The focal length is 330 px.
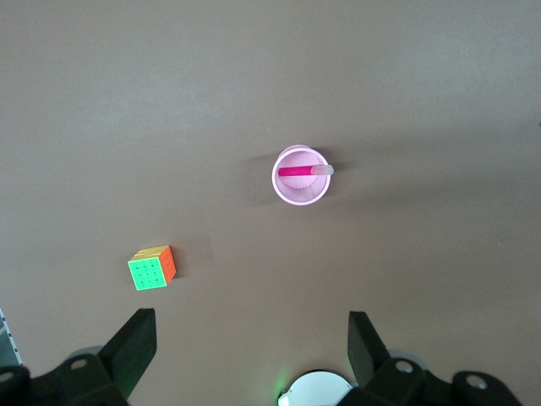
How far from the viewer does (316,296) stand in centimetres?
66.5

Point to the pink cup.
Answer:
[300,180]

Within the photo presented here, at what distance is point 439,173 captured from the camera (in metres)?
0.59

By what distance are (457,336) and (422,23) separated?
1.987 feet

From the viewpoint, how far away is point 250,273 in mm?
658

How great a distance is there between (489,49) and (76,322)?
947 millimetres

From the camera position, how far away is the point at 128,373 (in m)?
0.12

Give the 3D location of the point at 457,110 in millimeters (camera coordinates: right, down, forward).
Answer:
(320, -167, 564)

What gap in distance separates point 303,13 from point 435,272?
53.4 centimetres

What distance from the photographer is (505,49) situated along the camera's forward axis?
0.54m

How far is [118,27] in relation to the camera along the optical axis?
54.8 centimetres

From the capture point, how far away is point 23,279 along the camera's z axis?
67.6cm

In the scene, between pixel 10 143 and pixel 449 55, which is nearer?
pixel 449 55

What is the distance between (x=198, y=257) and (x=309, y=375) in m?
0.35

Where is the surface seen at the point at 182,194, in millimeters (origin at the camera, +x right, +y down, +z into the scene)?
(-172, -22, 621)

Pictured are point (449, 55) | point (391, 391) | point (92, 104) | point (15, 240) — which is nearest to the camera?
point (391, 391)

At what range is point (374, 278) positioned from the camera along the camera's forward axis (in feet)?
2.13

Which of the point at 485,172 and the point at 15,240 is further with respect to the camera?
the point at 15,240
